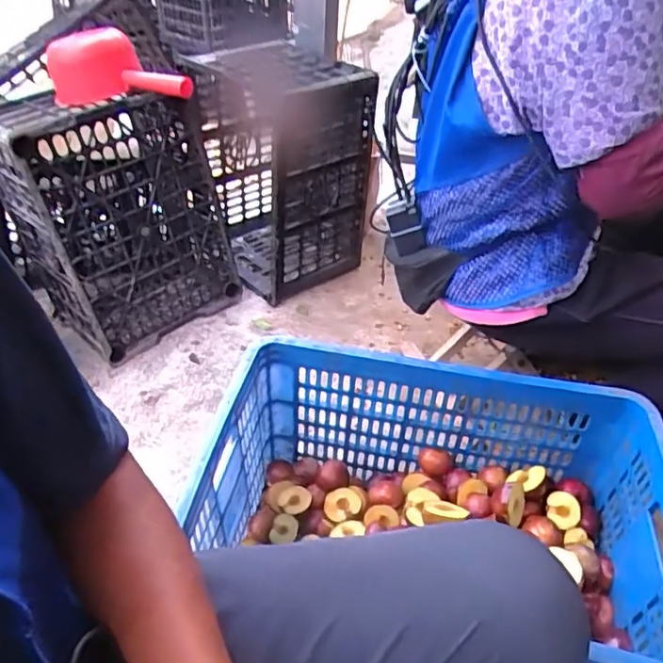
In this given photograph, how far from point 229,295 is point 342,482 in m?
0.593

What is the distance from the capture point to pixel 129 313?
3.983 feet

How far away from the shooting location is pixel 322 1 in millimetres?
1510

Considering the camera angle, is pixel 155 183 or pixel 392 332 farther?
pixel 392 332

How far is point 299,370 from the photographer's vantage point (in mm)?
830

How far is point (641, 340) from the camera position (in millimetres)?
825

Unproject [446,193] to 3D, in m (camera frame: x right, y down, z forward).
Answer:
(0.163, -0.195, 0.823)

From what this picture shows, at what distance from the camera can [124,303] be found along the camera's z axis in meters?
1.194

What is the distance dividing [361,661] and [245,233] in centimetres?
132.9

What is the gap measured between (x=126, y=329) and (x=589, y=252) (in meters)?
0.889

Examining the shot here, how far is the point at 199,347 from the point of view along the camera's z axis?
1231mm

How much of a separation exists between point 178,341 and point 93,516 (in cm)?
89.1

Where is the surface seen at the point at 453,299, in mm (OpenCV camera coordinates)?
(185, -48, 881)

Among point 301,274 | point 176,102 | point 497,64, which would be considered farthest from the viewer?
point 301,274

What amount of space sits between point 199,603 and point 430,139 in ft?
2.182

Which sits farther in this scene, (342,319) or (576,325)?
(342,319)

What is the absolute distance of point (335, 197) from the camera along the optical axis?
133.7cm

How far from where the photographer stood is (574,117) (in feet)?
2.145

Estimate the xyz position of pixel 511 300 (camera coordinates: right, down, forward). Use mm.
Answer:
(255, -43, 823)

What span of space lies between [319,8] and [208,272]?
0.788m

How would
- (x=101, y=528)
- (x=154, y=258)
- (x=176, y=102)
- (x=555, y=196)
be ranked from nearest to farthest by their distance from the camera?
(x=101, y=528), (x=555, y=196), (x=176, y=102), (x=154, y=258)

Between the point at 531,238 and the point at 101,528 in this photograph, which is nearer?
the point at 101,528

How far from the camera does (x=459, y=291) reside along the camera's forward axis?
0.869m
